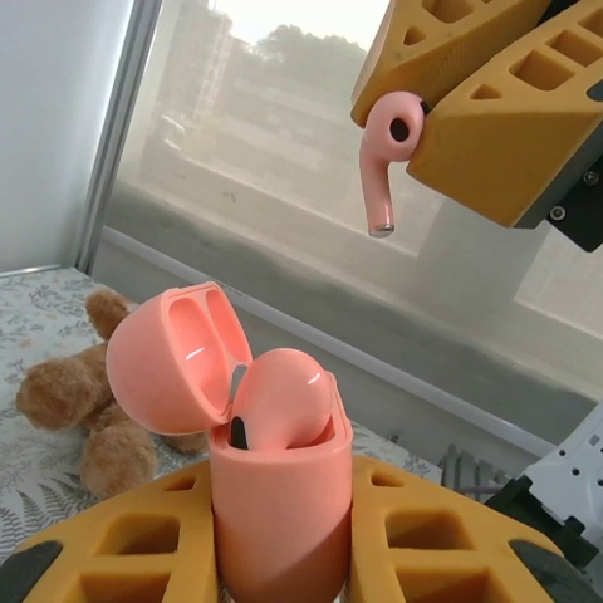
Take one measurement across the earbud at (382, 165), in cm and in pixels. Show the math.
Real size ≈ 2.8 cm
Edges: (367, 219), (404, 92)
Size in the image = √((404 - 367)² + (219 - 92)²) = 132 px
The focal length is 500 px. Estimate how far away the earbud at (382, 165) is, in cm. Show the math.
Depth = focal length · real size / size in the image = 500 · 2.8 / 132 = 10.6 cm
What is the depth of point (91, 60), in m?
0.789
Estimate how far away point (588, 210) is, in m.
0.155
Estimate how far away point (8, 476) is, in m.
0.429
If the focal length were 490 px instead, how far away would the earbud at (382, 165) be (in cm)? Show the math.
Depth = focal length · real size / size in the image = 490 · 2.8 / 132 = 10.4 cm
